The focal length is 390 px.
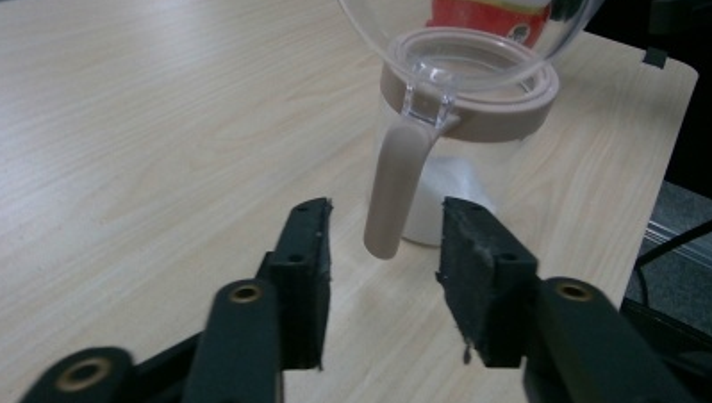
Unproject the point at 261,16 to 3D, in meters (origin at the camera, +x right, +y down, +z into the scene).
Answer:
(-0.104, -0.202, 0.422)

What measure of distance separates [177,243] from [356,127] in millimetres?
150

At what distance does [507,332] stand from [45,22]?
48.1cm

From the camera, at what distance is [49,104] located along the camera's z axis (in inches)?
11.06

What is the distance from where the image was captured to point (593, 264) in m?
0.219

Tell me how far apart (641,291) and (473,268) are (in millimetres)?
1056

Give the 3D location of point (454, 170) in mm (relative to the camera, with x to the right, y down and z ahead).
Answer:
(46, -15, 181)

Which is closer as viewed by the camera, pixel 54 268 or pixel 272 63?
pixel 54 268

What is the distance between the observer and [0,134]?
0.831 ft

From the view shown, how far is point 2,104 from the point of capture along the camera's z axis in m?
0.276

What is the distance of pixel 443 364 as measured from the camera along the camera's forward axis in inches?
6.85

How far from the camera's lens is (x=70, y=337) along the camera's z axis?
0.168 meters

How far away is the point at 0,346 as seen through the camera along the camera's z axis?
16.4 centimetres

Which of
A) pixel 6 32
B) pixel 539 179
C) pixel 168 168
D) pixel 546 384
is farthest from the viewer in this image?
pixel 6 32

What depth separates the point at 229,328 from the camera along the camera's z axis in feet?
0.203

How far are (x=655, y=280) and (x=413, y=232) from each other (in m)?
1.035

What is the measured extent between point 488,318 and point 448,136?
100 millimetres

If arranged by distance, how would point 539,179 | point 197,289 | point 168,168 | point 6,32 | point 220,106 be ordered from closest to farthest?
point 197,289, point 168,168, point 539,179, point 220,106, point 6,32

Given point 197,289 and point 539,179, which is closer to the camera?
point 197,289

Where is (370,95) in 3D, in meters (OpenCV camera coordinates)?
(0.012, -0.089, 0.326)

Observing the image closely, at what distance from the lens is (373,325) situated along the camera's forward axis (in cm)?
18.4

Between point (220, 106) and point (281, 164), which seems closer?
point (281, 164)

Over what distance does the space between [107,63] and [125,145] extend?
0.122 metres
